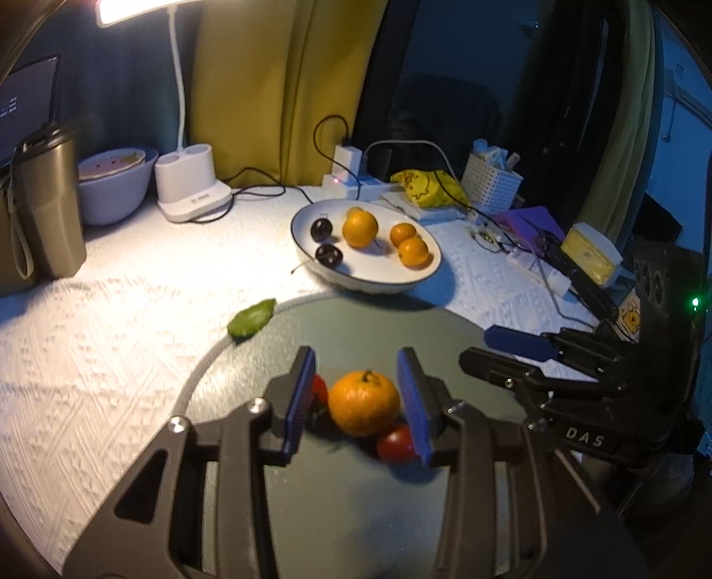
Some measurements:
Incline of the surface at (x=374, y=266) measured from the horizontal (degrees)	3 degrees
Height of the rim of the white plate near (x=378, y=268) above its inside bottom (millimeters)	23 mm
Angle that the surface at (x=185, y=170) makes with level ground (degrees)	87 degrees
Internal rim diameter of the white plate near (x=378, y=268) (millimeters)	172 mm
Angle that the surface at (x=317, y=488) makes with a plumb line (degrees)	90 degrees
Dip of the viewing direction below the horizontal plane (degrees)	40 degrees
